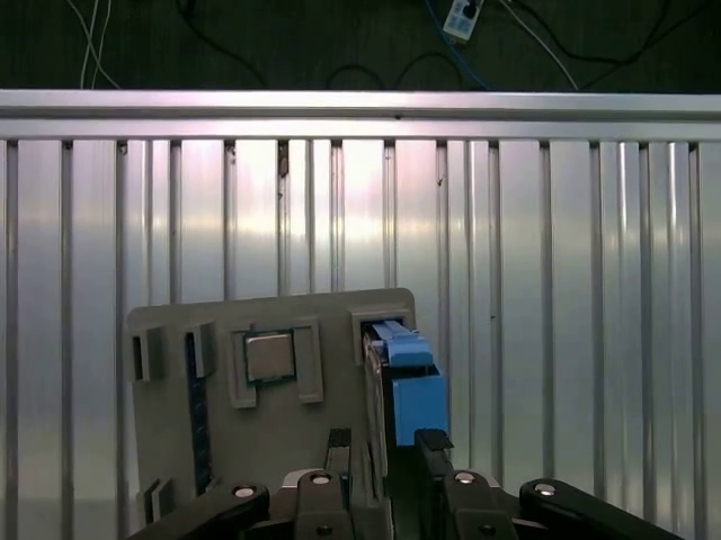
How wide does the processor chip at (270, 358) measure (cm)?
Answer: about 3 centimeters
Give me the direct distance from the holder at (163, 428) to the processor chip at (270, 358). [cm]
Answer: about 9 centimeters
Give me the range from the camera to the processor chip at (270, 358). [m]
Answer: about 0.31 meters
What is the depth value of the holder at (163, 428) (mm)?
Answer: about 318 millimeters
